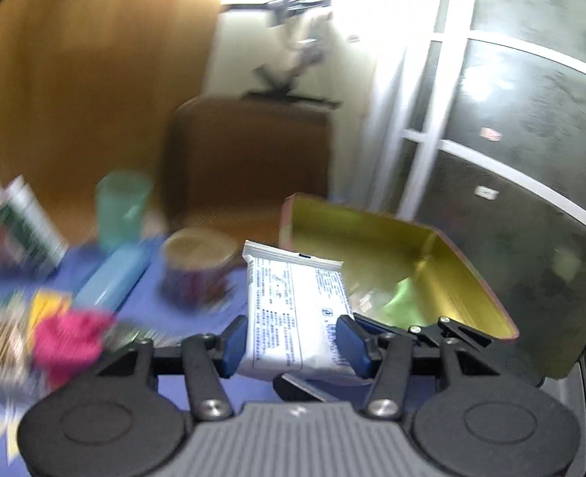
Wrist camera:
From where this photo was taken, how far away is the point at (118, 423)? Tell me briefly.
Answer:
45 mm.
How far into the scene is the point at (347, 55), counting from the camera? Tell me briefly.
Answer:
Depth: 548 mm.
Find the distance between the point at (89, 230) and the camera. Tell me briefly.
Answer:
Maybe 393 mm.
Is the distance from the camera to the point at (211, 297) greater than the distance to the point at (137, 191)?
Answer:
no
